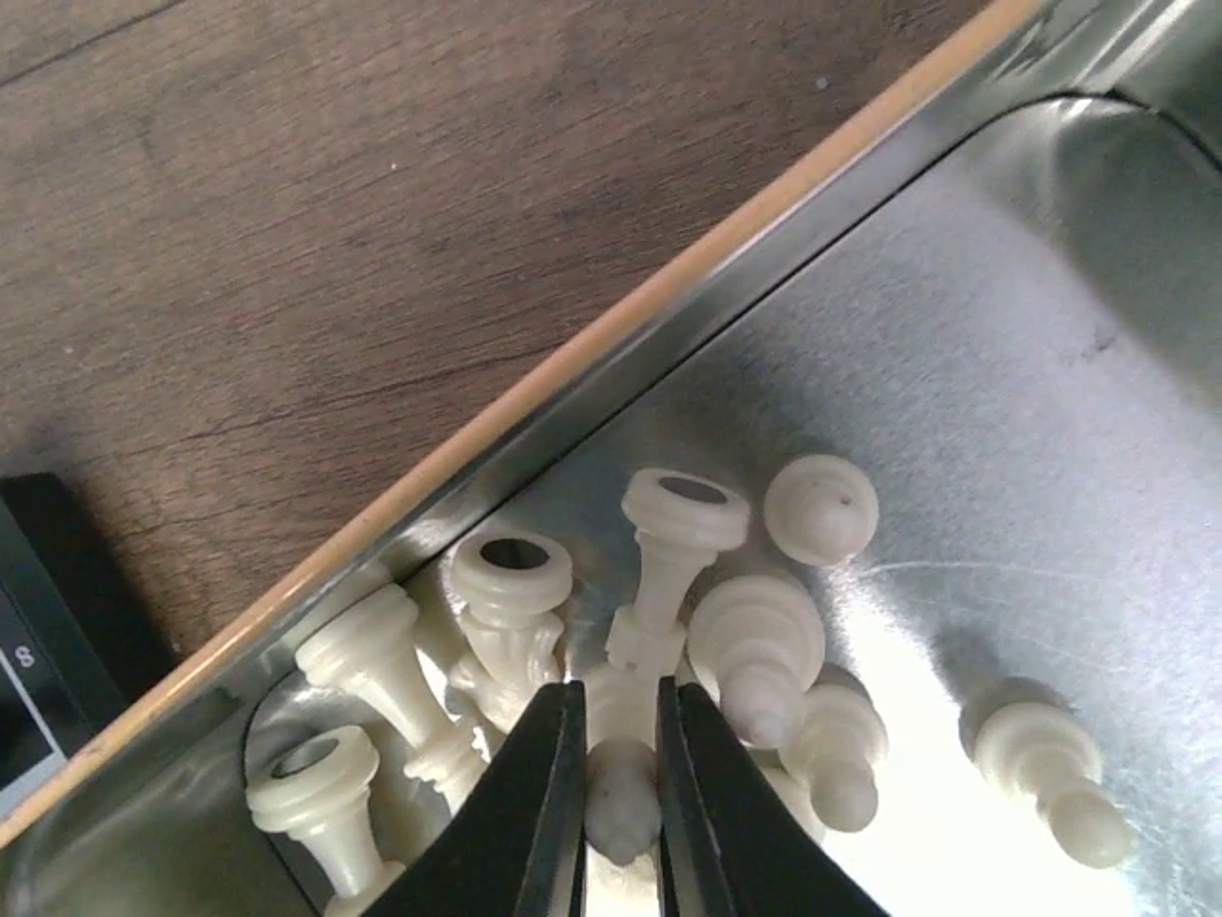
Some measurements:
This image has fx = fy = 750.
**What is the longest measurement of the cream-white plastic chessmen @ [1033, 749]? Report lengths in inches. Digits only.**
0.9

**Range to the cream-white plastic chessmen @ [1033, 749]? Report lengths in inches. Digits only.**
3.9

